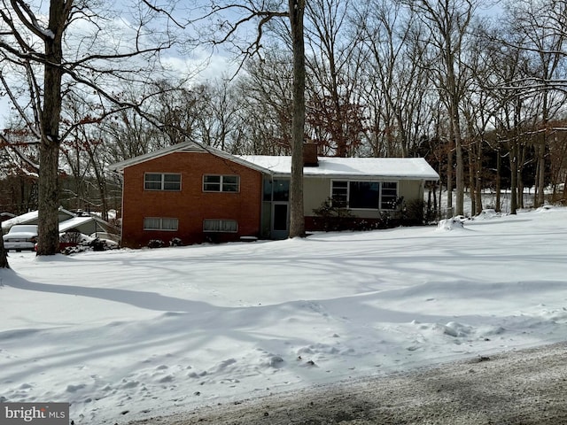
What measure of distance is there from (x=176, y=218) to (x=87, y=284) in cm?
1605

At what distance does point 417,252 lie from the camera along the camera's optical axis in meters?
9.61

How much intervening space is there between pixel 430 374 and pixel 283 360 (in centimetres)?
129

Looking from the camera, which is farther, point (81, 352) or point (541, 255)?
point (541, 255)

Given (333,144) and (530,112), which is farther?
(333,144)

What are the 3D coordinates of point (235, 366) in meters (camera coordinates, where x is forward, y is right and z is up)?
(3.98, -0.43, -1.38)

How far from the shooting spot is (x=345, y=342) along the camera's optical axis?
455 cm

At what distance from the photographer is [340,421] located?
2982 millimetres

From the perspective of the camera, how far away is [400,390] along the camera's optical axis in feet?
11.3

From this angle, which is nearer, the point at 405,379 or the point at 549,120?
the point at 405,379

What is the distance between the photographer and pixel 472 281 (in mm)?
6477

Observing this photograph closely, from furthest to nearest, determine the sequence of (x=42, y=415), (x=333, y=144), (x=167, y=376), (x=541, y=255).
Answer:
(x=333, y=144), (x=541, y=255), (x=167, y=376), (x=42, y=415)

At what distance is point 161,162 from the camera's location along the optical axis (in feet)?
76.6

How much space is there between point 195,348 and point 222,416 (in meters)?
1.38

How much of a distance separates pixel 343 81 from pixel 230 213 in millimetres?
17916

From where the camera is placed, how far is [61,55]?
14.1 metres

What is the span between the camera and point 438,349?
434cm

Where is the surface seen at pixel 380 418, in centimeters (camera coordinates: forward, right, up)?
(301, 66, -140)

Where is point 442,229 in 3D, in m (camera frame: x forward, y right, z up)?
(14.39, 5.18, -0.56)

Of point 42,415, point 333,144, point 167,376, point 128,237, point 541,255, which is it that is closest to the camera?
point 42,415

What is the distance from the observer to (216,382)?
145 inches

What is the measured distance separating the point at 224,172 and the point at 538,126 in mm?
15350

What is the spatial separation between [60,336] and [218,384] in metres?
2.12
